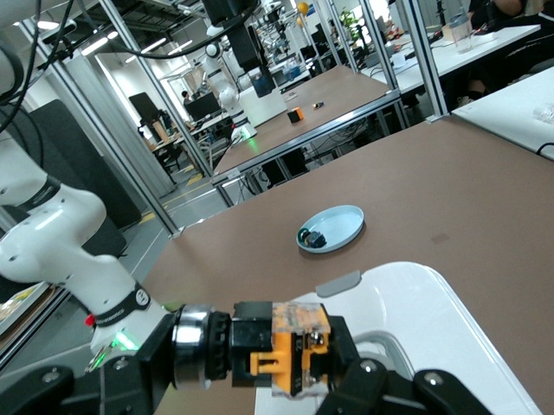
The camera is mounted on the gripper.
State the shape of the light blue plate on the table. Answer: The plate is round.
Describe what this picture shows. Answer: A robot gripper is over a brown-topped table holding a light blue plate with a small dark object on it and a white tray, with white robot arms and more worktables in a lab-like room.
What is the depth value of the spot seen at (289, 350) in cm? No need to be exact. Answer: Its depth is about 13 centimeters.
Kindly provide the distance between the point at (211, 401) and the spot seen at (289, 350). In cm, please. No need to be exact. Answer: I get 54 centimeters.
nearer the camera? the point at (531, 30) or the point at (366, 224) Answer: The closer one is the point at (366, 224).
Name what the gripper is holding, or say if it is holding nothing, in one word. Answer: Nothing
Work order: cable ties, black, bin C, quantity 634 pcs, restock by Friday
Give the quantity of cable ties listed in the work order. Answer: 634 pcs
Can you tell how far the point at (149, 301) is from the camera in cm? No need to be exact. Answer: Approximately 79 centimeters.
